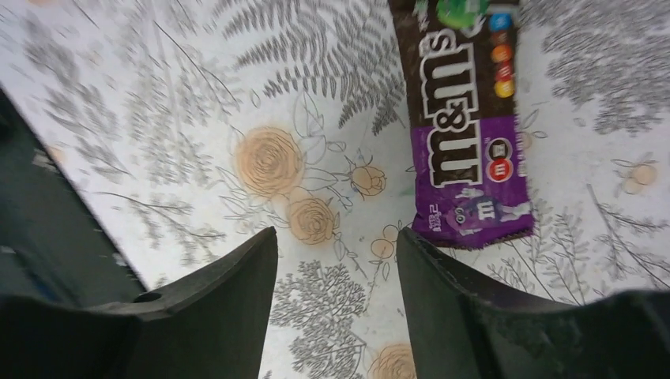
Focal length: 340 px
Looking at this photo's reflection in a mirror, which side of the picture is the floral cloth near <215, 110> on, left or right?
right
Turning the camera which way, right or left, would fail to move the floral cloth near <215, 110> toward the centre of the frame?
right
